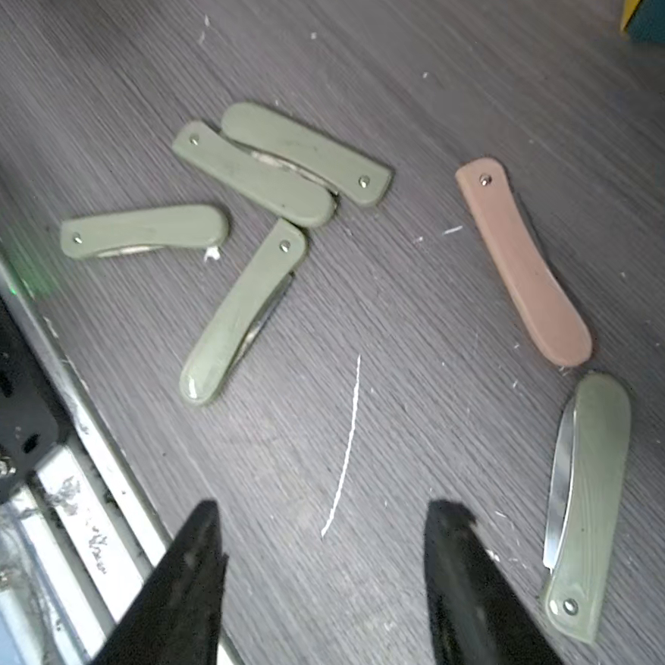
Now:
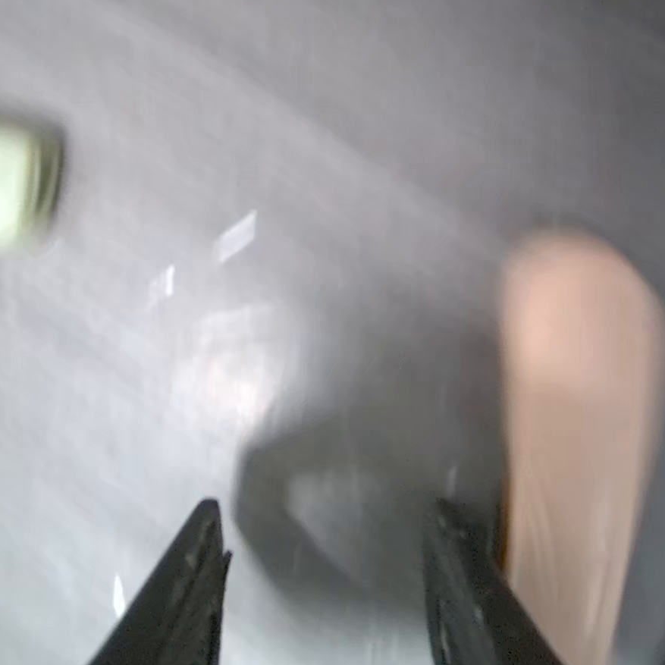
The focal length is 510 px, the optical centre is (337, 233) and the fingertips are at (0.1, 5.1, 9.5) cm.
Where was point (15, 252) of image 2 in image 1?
[360, 209]
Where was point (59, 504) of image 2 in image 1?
[347, 315]
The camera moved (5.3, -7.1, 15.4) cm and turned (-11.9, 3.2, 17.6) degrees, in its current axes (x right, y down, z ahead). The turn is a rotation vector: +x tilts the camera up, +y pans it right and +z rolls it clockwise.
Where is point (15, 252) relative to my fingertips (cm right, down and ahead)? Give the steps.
Match in image 1: (360, 209)
Lens distortion: small
Corrected for the turn = (360, 209) rotated by (11.9, -3.2, -17.6) degrees = (307, 100)
Parallax in x = 307 - 15 = 292 px
Pixels from centre = 307 - 337 = -30 px
Depth = (focal length * move right - pixels from centre * move ahead) / parallax = (510 * 5.3 - (-30) * 15.4) / 292 = (2703 - (-462)) / 292 = 3165 / 292 = 10.8 cm
Right of the camera = (x - centre x) * depth / focal length = (15 - 337) * 10.8 / 510 = -6.8 cm
Down from the camera = (y - centre y) * depth / focal length = (252 - 233) * 10.8 / 510 = 0.4 cm
From the fingertips = (right, down, depth) - fingertips = (-6.8, 0.4, 10.8) - (0.1, 5.1, 9.5) = (-6.9, -4.7, 1.3) cm
Would the fingertips close on that exact spot? no
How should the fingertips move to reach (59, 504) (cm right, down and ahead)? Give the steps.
Match in image 1: (347, 315)
Lens distortion: small
Corrected for the turn = (347, 315) rotated by (11.9, -3.2, -17.6) degrees = (327, 208)
Parallax in y = 208 - 504 = -296 px
Pixels from centre = 208 - 233 = -25 px
Depth = (focal length * move down - pixels from centre * move ahead) / parallax = (510 * (-7.1) - (-25) * 15.4) / (-296) = (-3621 - (-385)) / (-296) = -3236 / (-296) = 10.9 cm
Right of the camera ≈ -5.9 cm
Down from the camera ≈ 5.4 cm
From the fingertips = (right, down, depth) - fingertips = (-5.9, 5.4, 10.9) - (0.1, 5.1, 9.5) = (-6.0, 0.3, 1.4) cm
Would the fingertips close on that exact spot? no
